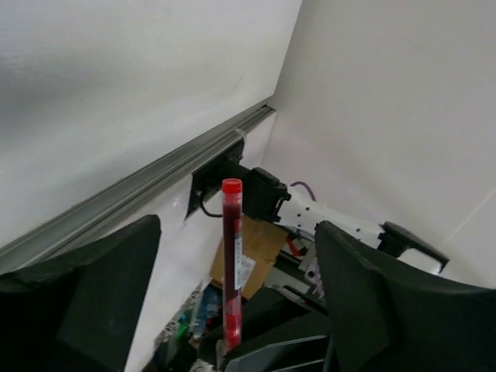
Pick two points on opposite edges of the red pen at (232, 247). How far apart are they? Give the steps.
True size ≈ 10.3 cm
Edges: (232, 178), (232, 349)
Size in pixels = 349 − 178 = 171 px
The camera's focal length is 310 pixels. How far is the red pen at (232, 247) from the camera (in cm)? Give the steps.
Distance from the camera = focal length × true size / size in pixels = 310 × 10.3 / 171 = 18.7 cm
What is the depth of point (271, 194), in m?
0.543
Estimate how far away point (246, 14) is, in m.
0.446
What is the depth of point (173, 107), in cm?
38.6
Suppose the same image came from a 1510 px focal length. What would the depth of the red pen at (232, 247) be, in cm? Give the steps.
Distance from the camera = focal length × true size / size in pixels = 1510 × 10.3 / 171 = 91.0 cm
